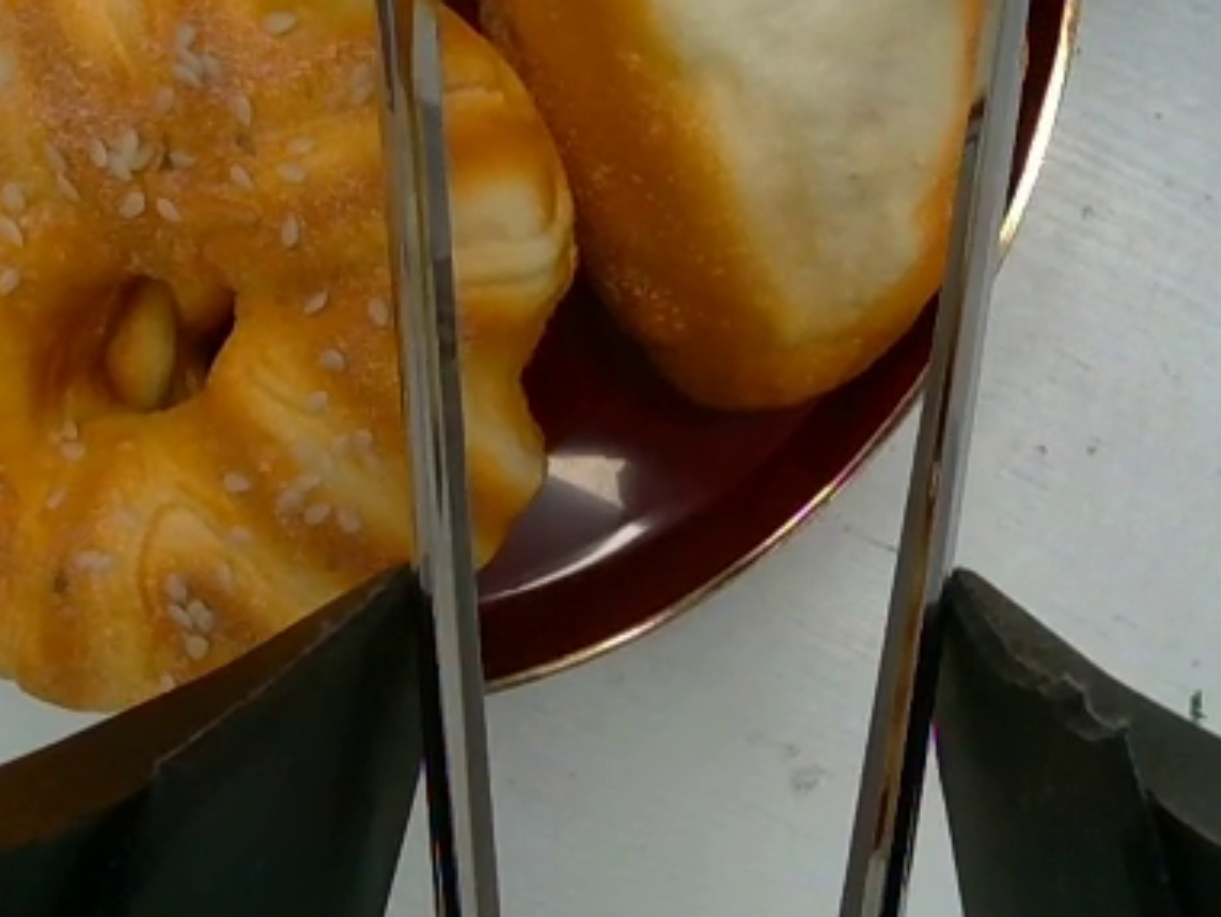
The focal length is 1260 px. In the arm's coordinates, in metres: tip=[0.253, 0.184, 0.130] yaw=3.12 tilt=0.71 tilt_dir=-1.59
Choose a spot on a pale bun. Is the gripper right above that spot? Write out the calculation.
Pale bun: at (735, 8)
Spot straight below the gripper: (709, 437)
Error right in the image ≈ 0.006 m
Error up in the image ≈ 0.075 m
Image right, in the arm's axes = (cos(yaw), sin(yaw)) = (cos(3.12), sin(3.12)) = (-1.000, 0.022)
Image up, in the arm's axes = (-sin(yaw), cos(yaw)) = (-0.022, -1.000)
Move = error right × image right + error up × image up = 0.006 × (-1.000, 0.022) + 0.075 × (-0.022, -1.000) = (-0.008, -0.075) m
Target = tip + move = (0.253, 0.184) + (-0.008, -0.075) = (0.245, 0.109) m
Length of the move = √((-0.008)² + (-0.075)²) = 0.075 m
Lined up (within 0.02 m)? 0.075 ≥ 0.02, so no
